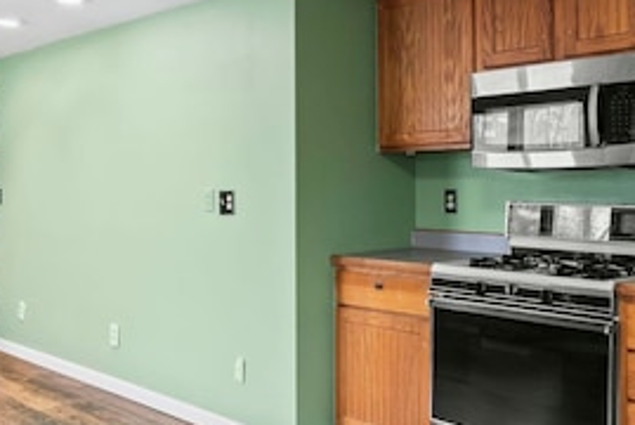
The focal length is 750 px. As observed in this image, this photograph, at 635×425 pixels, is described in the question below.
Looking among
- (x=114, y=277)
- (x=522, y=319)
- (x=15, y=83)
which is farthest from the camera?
(x=15, y=83)

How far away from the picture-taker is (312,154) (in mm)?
3449

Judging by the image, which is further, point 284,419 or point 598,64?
point 284,419

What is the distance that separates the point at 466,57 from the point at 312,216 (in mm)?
1008

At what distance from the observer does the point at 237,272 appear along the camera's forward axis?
3722 millimetres

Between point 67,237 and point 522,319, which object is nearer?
point 522,319

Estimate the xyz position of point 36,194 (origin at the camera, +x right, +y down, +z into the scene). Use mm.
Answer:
(-1988, -136, 5371)

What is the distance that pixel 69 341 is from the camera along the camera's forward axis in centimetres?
504

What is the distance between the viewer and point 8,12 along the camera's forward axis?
4184 millimetres

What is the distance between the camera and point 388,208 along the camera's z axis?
12.5 feet

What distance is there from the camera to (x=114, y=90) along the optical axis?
14.9 feet

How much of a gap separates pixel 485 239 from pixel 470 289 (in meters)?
0.69

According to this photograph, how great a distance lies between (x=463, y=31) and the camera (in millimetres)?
3344

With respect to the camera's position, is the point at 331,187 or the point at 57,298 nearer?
the point at 331,187

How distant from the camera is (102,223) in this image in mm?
4679

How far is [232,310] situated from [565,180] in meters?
1.72

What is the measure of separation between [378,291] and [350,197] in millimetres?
500

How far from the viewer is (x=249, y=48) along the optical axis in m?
3.60

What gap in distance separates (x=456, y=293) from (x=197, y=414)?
5.53 ft

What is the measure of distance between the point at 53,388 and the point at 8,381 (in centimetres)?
39

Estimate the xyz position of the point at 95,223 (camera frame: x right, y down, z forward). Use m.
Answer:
(-1.39, 0.06, 4.74)

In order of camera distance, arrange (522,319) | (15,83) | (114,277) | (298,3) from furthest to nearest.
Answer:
(15,83) > (114,277) > (298,3) > (522,319)

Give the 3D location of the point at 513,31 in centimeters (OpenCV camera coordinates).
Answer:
(85, -78, 315)
